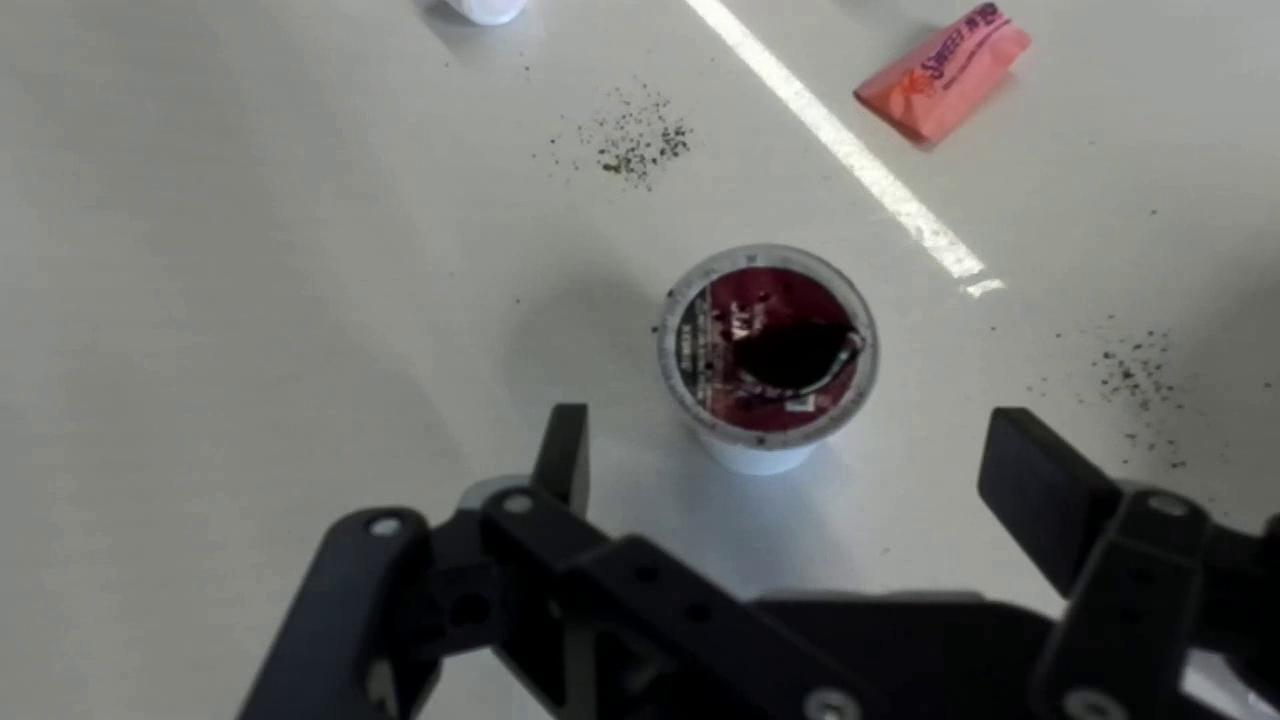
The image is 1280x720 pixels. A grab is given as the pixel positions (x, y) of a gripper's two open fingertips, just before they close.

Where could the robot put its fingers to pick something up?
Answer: [[626, 373], [901, 406]]

